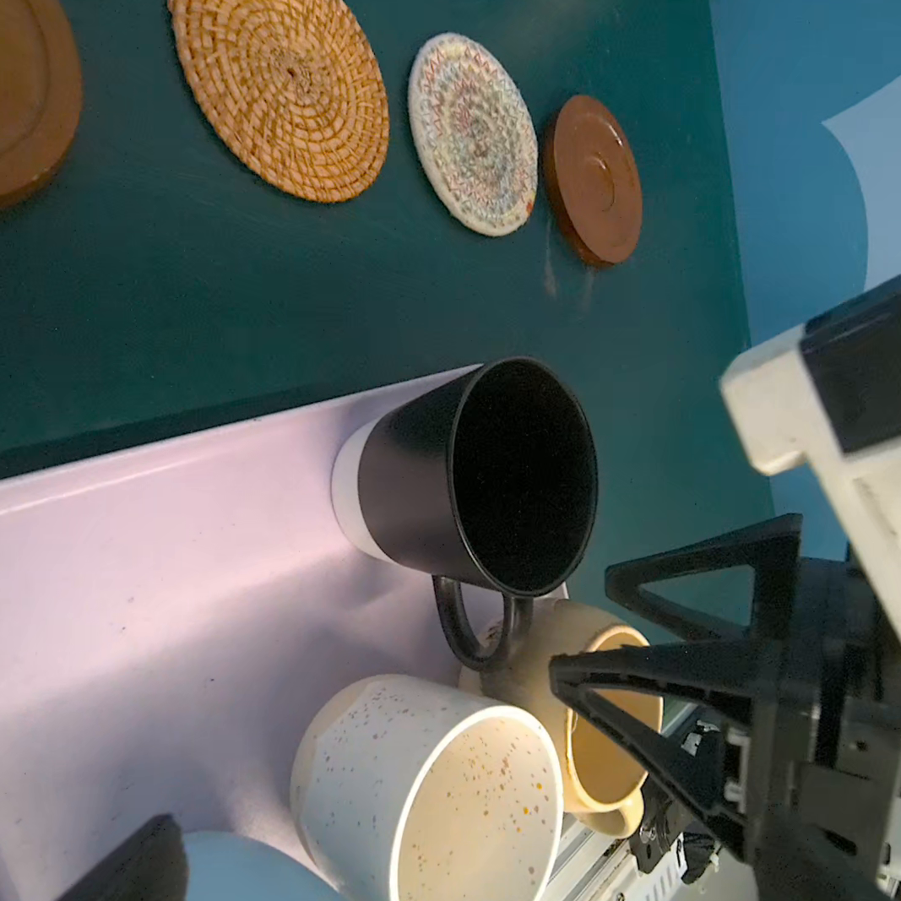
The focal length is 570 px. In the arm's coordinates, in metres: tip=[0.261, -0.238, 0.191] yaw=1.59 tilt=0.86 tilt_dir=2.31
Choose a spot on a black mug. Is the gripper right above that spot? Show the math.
Black mug: pixel (447, 521)
Spot straight below the gripper: (165, 667)
Offset right in the image ≈ 0.064 m
Offset up in the image ≈ 0.052 m
Image right, in the arm's axes = (cos(yaw), sin(yaw)) = (cos(1.59), sin(1.59)) = (-0.019, 1.000)
Image up, in the arm's axes = (-sin(yaw), cos(yaw)) = (-1.000, -0.019)
Move = offset right × image right + offset up × image up = 0.064 × (-0.019, 1.000) + 0.052 × (-1.000, -0.019) = (-0.053, 0.063) m
New position = tip + move = (0.261, -0.238) + (-0.053, 0.063) = (0.208, -0.175) m
Distance to move = √((-0.053)² + 0.063²) = 0.082 m
Lined up (within 0.02 m)? 0.082 ≥ 0.02, so no
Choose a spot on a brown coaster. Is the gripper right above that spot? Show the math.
Brown coaster: pixel (593, 183)
Spot straight below the gripper: (165, 667)
Offset right in the image ≈ 0.276 m
Offset up in the image ≈ 0.291 m
Image right, in the arm's axes = (cos(yaw), sin(yaw)) = (cos(1.59), sin(1.59)) = (-0.019, 1.000)
Image up, in the arm's axes = (-sin(yaw), cos(yaw)) = (-1.000, -0.019)
Move = offset right × image right + offset up × image up = 0.276 × (-0.019, 1.000) + 0.291 × (-1.000, -0.019) = (-0.296, 0.270) m
New position = tip + move = (0.261, -0.238) + (-0.296, 0.270) = (-0.035, 0.032) m
Distance to move = √((-0.296)² + 0.270²) = 0.401 m
Lined up (within 0.02 m)? 0.401 ≥ 0.02, so no
